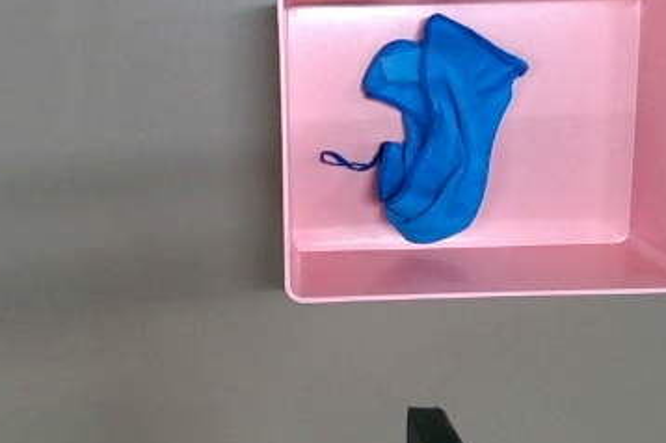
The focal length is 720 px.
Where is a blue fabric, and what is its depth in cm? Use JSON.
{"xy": [447, 82], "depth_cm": 59.6}
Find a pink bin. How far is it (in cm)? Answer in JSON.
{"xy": [599, 194], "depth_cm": 63.5}
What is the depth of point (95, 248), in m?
0.65
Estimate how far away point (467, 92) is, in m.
0.60
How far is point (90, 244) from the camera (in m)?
0.65
